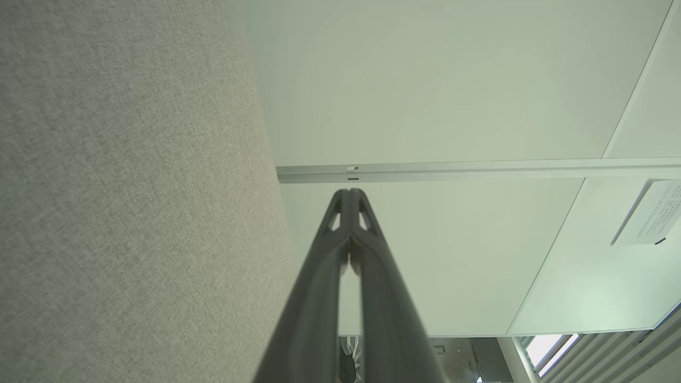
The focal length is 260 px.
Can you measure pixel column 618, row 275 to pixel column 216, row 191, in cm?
It comes to 142.1 cm.
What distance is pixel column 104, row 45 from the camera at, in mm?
It's 134 mm away.
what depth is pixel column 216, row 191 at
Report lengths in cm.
The camera is 24.1 cm from pixel column 216, row 191.
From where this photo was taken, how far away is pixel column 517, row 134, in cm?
About 64.5 cm.
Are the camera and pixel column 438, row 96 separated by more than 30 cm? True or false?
true
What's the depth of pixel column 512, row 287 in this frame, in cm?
100.2 cm.
